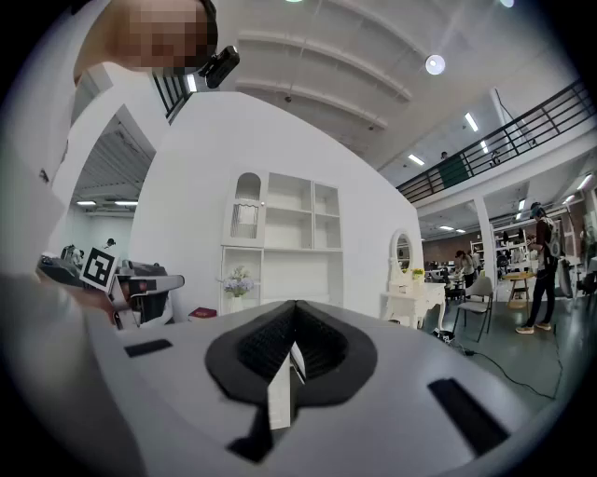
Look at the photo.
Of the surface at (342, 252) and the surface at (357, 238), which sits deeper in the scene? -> Of the surface at (342, 252) and the surface at (357, 238), the one farther from the camera is the surface at (357, 238).
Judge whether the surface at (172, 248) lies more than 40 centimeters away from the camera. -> yes
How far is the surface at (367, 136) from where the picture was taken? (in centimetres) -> The surface at (367, 136) appears at a camera distance of 449 centimeters.
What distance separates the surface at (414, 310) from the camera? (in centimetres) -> The estimated depth of the surface at (414, 310) from the camera is 109 centimeters.
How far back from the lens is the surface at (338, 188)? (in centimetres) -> The depth of the surface at (338, 188) is 132 centimeters.
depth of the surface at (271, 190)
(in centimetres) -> The scene depth at the surface at (271, 190) is 134 centimeters.
